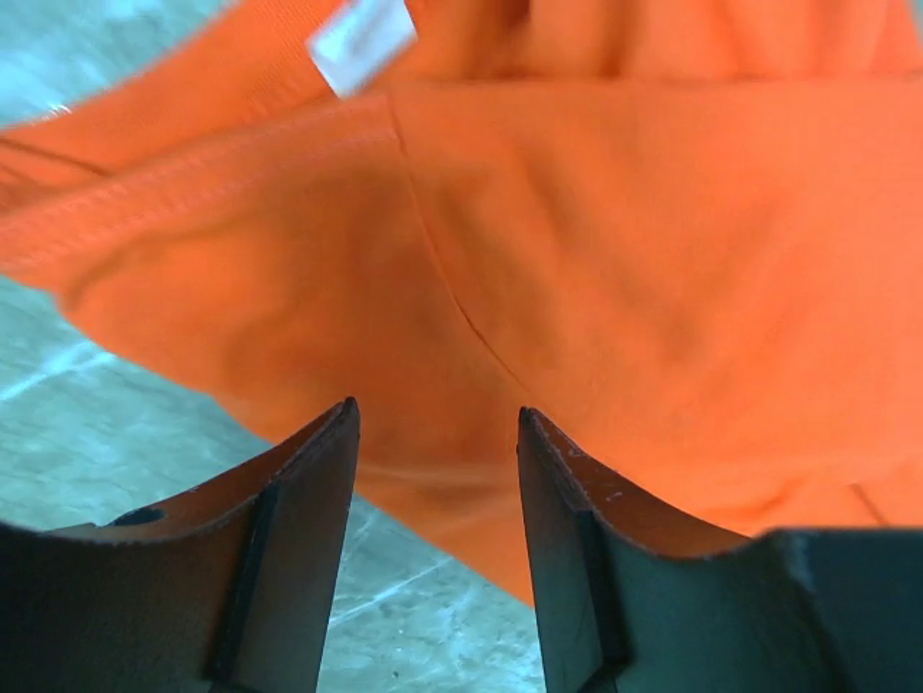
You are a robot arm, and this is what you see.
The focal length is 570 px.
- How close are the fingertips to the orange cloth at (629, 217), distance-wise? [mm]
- 75 millimeters.
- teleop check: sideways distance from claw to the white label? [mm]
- 17 millimeters left.
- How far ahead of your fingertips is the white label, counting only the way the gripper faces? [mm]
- 59 millimeters.
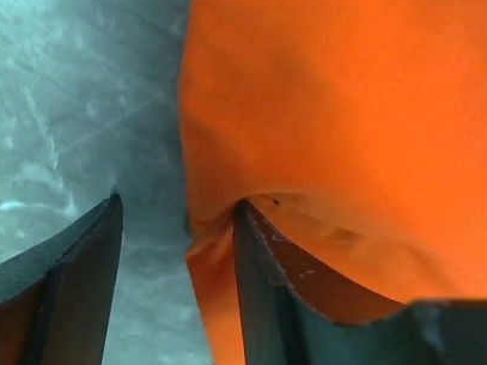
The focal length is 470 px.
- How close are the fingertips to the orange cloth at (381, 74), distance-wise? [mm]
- 73 millimeters.
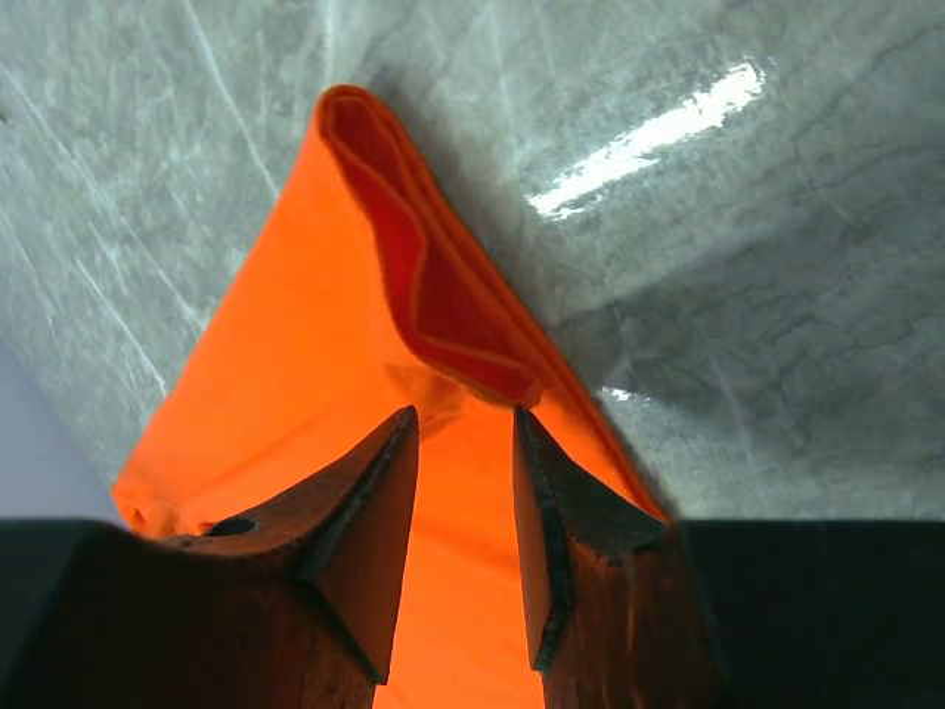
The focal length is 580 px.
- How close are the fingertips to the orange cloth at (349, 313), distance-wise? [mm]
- 67 millimeters.
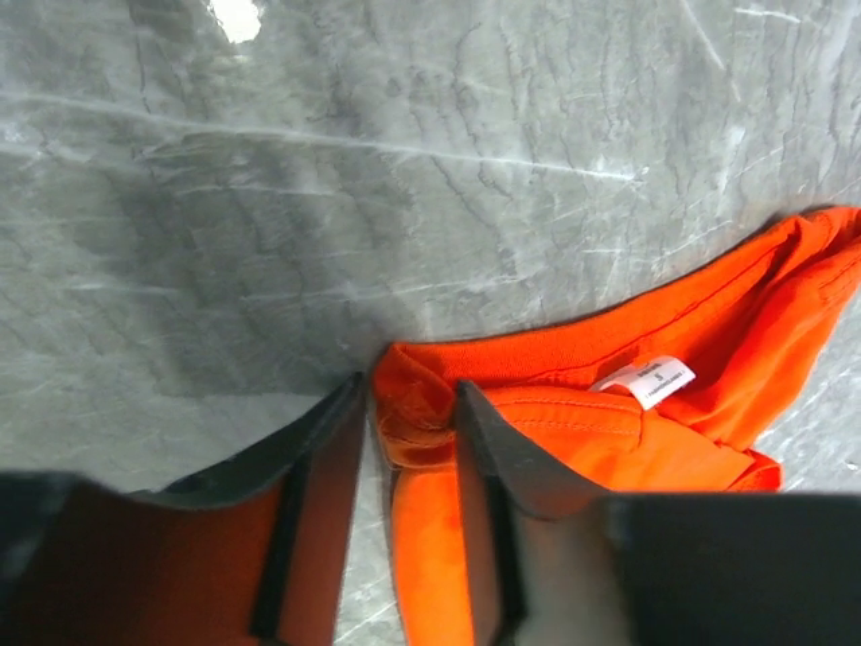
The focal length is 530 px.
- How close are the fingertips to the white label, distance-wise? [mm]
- 90 millimeters.
